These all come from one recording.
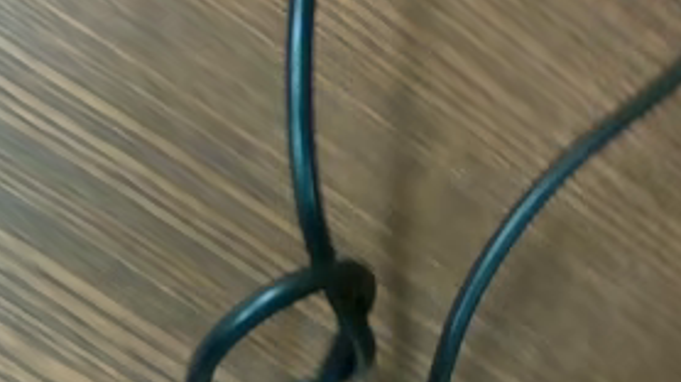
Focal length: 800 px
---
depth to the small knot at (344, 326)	12.8 centimeters.
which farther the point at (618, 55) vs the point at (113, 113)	The point at (618, 55).
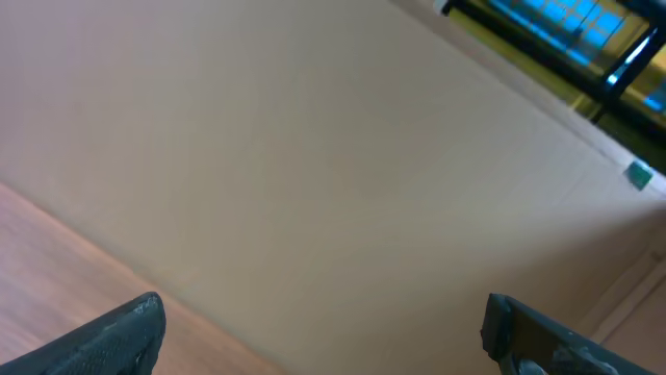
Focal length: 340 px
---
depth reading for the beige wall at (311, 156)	66.4 centimeters.
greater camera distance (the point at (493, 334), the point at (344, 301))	The point at (344, 301).
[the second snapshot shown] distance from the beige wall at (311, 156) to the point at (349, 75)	17.0 centimeters.
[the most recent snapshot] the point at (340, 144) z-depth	65.7 centimeters.
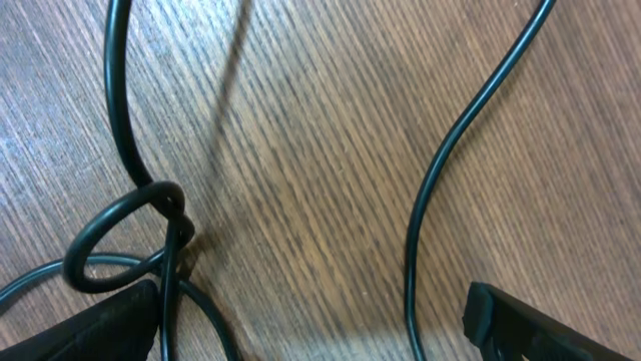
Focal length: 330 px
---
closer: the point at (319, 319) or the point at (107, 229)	The point at (107, 229).
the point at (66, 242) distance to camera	9.6 centimeters.
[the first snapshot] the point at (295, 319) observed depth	13.9 centimeters.
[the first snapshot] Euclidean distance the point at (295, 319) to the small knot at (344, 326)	1.3 centimeters.
